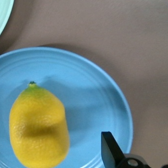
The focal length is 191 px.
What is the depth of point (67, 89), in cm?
21.6
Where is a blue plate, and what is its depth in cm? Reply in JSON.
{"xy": [96, 95], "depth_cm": 21.2}
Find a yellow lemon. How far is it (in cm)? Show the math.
Position in the image: (39, 127)
Edge pixels: (9, 126), (67, 126)
Apparent size = 67 − 9 = 58 px
Real size ≈ 5.5 cm
Distance = focal length × real size / apparent size = 191 × 5.5 / 58 = 18.1 cm
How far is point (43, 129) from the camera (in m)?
0.169
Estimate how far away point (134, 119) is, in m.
0.226
